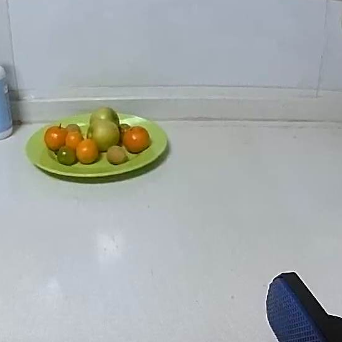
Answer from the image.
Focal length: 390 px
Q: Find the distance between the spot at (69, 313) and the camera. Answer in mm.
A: From where the picture was taken, the spot at (69, 313) is about 326 millimetres away.
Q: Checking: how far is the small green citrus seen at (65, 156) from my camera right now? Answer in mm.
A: The small green citrus seen at (65, 156) has a depth from the camera of 543 millimetres.
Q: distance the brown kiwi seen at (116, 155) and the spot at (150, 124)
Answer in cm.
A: The Euclidean distance from the brown kiwi seen at (116, 155) to the spot at (150, 124) measures 12.9 centimetres.
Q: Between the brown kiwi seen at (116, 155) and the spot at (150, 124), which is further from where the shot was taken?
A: Depth comparison of the spot at (150, 124) and the brown kiwi seen at (116, 155): the farther is the spot at (150, 124).
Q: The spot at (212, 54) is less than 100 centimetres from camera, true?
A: Yes
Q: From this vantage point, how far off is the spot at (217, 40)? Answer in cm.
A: The depth of the spot at (217, 40) is 66.7 centimetres.
